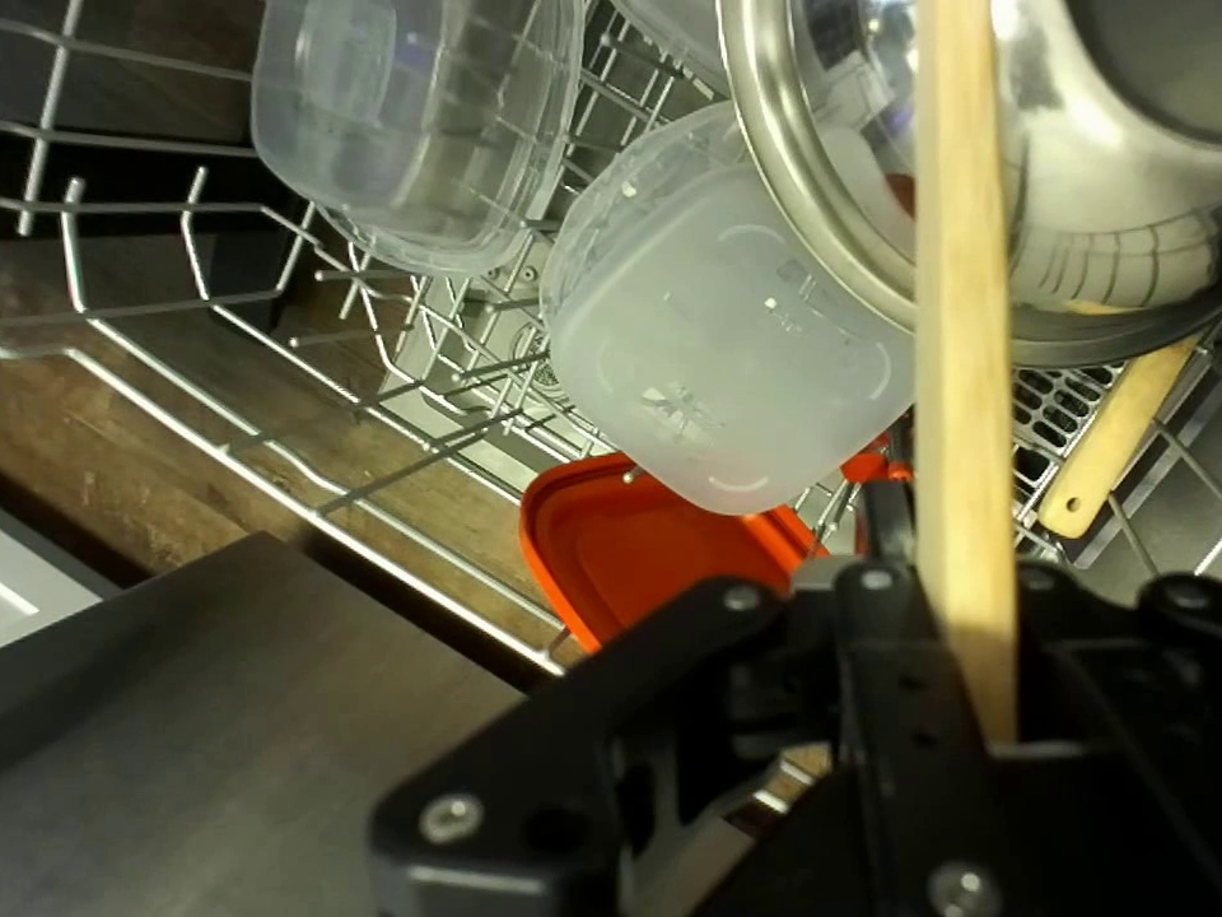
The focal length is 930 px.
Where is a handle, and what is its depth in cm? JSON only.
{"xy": [965, 361], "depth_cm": 12.4}
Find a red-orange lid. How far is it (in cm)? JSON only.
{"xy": [625, 545], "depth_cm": 45.4}
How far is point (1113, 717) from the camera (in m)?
0.093
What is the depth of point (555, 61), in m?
0.429
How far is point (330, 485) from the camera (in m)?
0.430
